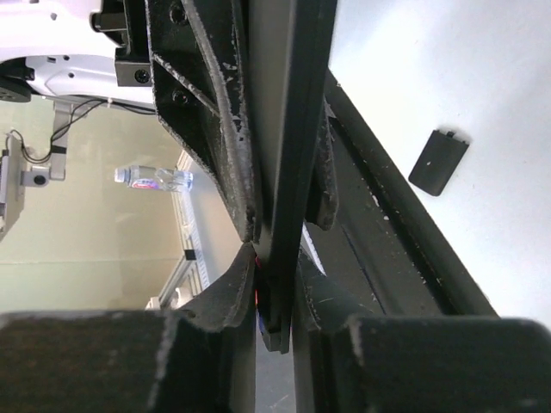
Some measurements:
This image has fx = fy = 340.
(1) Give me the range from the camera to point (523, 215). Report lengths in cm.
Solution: 26.4 cm
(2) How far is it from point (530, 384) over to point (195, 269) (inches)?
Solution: 33.8 in
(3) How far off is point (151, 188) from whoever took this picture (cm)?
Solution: 81.9 cm
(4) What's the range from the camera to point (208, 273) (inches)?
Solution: 30.4 in
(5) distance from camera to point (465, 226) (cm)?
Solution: 30.1 cm
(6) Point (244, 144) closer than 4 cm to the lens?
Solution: nope
